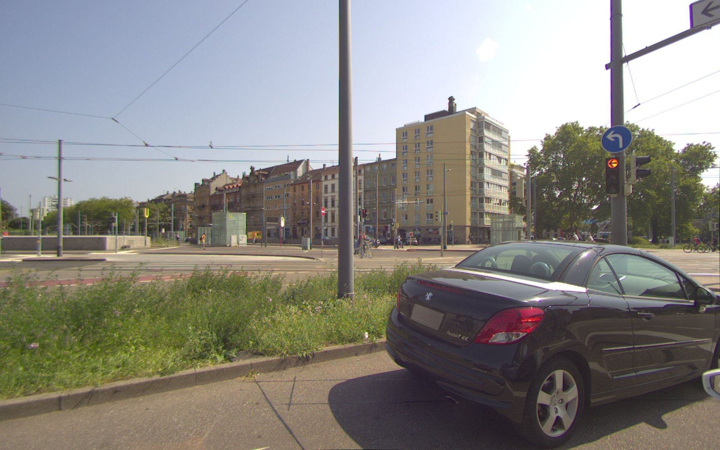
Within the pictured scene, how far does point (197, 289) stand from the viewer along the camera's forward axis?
21.2 ft

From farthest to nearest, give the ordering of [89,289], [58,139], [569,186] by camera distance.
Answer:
[569,186], [58,139], [89,289]

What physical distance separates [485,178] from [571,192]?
569 inches

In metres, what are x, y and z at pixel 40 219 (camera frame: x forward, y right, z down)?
(24.90, -21.74, -0.54)

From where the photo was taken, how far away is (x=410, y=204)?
73.4 meters

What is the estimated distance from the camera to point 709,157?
215 ft

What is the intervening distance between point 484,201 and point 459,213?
20.8 feet

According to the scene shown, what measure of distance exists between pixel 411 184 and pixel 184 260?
2271 inches

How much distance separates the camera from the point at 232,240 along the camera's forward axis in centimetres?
4652

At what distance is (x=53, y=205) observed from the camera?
23401 mm

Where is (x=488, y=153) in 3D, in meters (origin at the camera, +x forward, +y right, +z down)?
(70.39, 23.97, -13.57)

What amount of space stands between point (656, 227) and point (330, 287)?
8240 cm

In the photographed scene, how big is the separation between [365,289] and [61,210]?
25072 millimetres

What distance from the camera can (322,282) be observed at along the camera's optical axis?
7.82 m

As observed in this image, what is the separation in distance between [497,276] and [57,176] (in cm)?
2906

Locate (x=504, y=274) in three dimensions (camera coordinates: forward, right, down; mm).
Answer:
(2971, 1140, 362)

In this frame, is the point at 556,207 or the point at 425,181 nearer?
the point at 556,207

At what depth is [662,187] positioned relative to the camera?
2237 inches

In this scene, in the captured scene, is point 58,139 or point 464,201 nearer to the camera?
point 58,139

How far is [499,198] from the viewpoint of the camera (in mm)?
73905

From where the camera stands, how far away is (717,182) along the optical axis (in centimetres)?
6254

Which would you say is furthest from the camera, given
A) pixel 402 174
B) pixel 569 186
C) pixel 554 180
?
pixel 402 174

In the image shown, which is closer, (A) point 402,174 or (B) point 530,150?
(B) point 530,150
